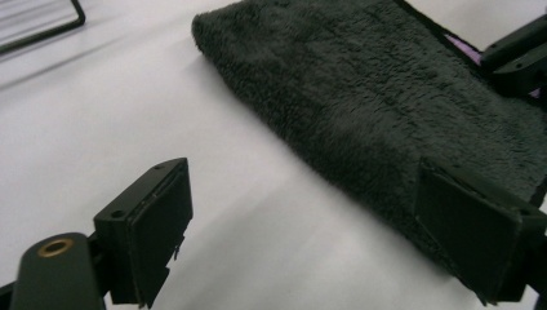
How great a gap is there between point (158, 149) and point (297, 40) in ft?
0.342

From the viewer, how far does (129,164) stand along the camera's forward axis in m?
0.143

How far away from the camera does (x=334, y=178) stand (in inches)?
5.83

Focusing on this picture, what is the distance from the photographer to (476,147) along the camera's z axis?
0.152 m

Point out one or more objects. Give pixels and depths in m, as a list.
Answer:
- towel (361, 97): 0.157 m

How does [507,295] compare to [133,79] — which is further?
[133,79]

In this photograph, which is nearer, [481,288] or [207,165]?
[481,288]

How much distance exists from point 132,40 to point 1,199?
0.117m

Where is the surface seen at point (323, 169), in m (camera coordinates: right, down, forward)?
(0.026, 0.008, 0.149)

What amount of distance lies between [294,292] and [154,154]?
0.320ft

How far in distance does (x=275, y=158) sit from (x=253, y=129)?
22 mm

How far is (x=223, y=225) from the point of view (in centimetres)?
13.3

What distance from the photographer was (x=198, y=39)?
0.555 ft

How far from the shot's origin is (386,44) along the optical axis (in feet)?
0.594

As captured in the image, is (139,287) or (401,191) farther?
(401,191)

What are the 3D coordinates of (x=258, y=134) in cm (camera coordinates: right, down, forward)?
(-0.9, -1.2, 16.0)

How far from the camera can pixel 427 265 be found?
5.27 inches

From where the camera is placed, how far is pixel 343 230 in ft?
0.453
